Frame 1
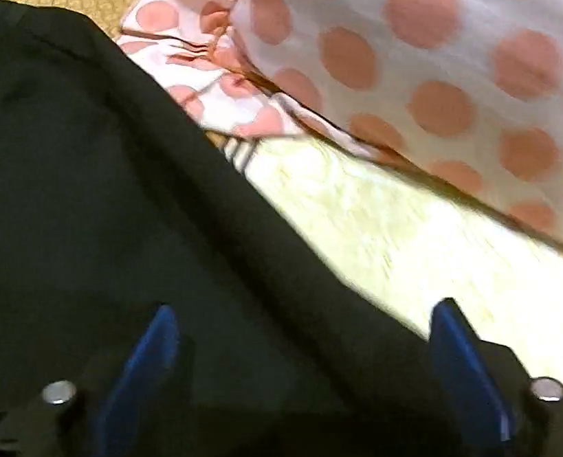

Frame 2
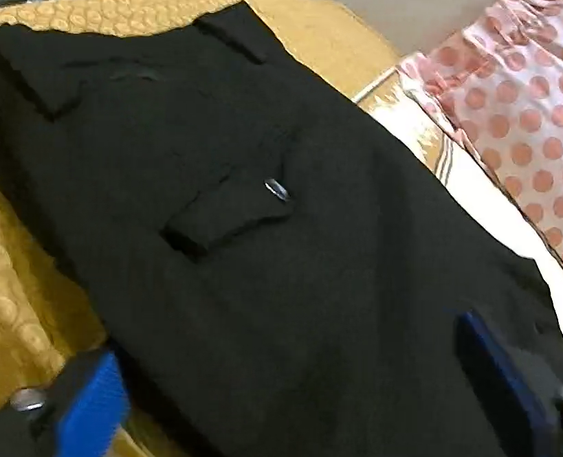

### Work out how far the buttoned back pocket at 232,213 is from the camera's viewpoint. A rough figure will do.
142 mm

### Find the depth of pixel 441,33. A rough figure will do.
536 mm

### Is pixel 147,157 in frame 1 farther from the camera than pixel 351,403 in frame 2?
yes

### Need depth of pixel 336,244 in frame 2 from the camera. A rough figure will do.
174 mm

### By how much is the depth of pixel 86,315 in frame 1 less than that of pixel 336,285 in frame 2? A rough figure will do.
35 mm

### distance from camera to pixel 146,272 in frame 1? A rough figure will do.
139 mm

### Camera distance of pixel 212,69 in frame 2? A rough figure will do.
195 mm

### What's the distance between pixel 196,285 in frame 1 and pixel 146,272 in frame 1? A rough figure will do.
18 mm

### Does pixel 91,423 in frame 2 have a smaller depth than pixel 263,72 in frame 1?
yes

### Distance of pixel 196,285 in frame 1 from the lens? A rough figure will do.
141 mm

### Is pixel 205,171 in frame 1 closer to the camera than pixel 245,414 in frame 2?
no

